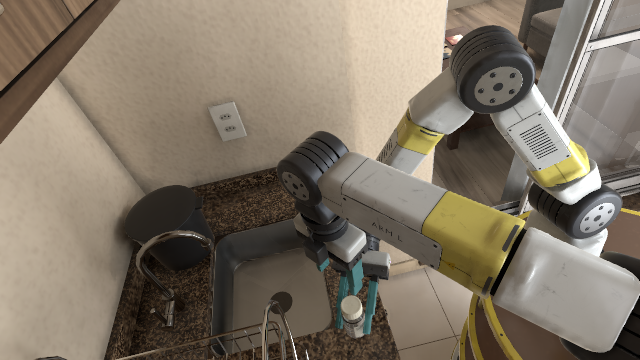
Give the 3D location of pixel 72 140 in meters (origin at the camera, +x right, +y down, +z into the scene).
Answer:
(-0.582, -0.093, 0.811)

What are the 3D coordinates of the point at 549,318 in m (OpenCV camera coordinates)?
(0.182, 0.110, 0.274)

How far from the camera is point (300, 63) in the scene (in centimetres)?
89.1

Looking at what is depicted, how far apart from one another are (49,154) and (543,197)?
104.3 centimetres

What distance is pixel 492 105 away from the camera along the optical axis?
51.9 centimetres

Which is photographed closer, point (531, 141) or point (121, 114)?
point (531, 141)

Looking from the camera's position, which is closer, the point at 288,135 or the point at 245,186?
the point at 288,135

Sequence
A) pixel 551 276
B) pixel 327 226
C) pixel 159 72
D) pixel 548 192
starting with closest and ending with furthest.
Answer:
pixel 551 276 → pixel 327 226 → pixel 548 192 → pixel 159 72

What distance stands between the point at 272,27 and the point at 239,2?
0.294ft

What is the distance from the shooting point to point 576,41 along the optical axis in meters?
1.350

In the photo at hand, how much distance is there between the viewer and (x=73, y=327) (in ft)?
2.232

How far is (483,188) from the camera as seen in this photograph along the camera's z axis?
2179 millimetres

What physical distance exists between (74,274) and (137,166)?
382 mm

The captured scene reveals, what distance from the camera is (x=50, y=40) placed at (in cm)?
29.4

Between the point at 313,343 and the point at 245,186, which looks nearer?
the point at 313,343

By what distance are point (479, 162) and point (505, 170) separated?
16.7 centimetres

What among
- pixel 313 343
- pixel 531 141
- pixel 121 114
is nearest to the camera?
pixel 531 141

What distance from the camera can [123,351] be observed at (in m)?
0.777

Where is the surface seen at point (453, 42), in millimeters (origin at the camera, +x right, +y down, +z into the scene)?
(1042, -1073, 2691)

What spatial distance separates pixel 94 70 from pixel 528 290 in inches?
37.33

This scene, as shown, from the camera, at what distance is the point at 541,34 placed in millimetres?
2858

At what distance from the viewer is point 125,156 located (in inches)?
38.79

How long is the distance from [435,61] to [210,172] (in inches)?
30.45
